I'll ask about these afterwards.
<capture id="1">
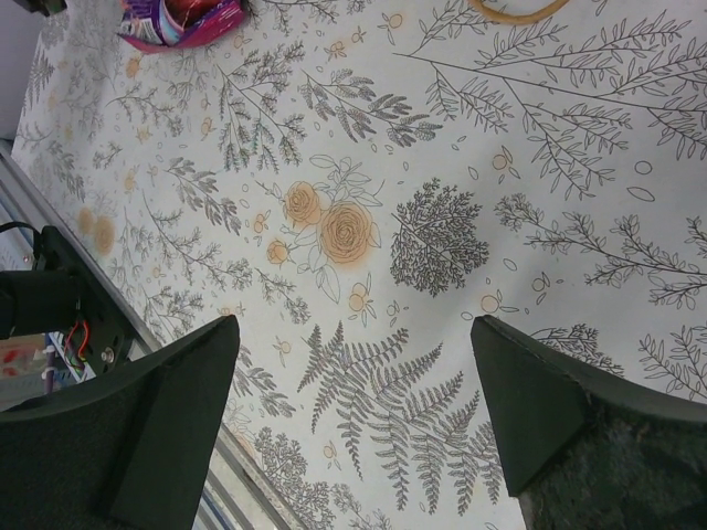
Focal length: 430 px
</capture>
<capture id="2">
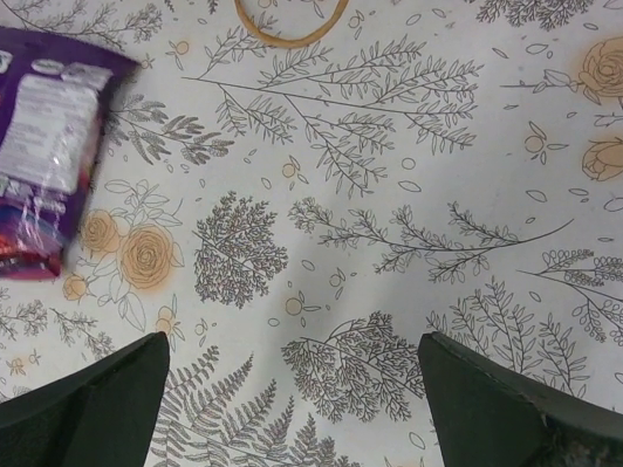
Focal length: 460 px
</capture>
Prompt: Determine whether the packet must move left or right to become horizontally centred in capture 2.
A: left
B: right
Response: B

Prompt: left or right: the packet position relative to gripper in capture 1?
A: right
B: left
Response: B

